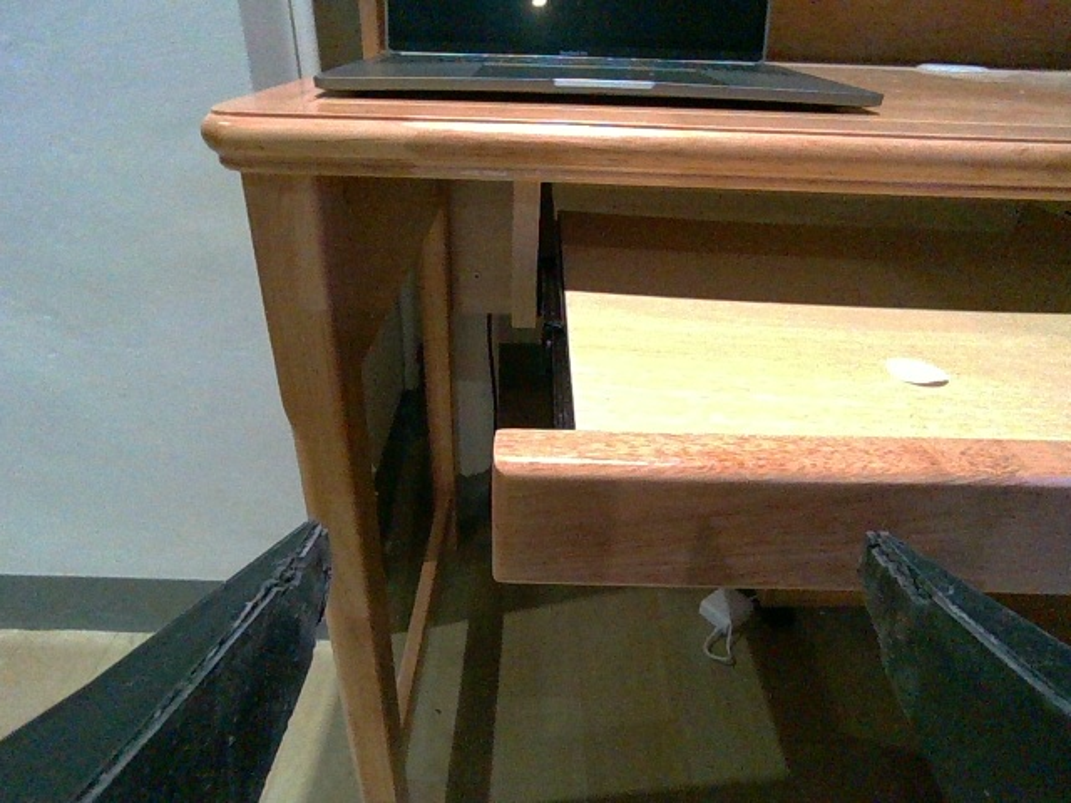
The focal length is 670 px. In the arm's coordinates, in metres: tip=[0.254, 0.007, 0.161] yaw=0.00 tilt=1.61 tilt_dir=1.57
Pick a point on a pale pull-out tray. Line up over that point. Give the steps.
Pale pull-out tray: at (690, 402)
Where the gripper would land: (571, 779)
Error right in the image ≈ 0.050 m
Error up in the image ≈ 0.142 m
Image right, in the arm's axes = (cos(yaw), sin(yaw)) = (cos(0.00), sin(0.00)) = (1.000, 0.000)
Image up, in the arm's axes = (-sin(yaw), cos(yaw)) = (0.000, 1.000)
Move = error right × image right + error up × image up = 0.050 × (1.000, 0.000) + 0.142 × (0.000, 1.000) = (0.050, 0.142) m
New position = tip + move = (0.254, 0.007) + (0.050, 0.142) = (0.304, 0.149) m
Distance to move = √(0.050² + 0.142²) = 0.151 m
Lined up already (within 0.02 m)? 0.151 ≥ 0.02, so no
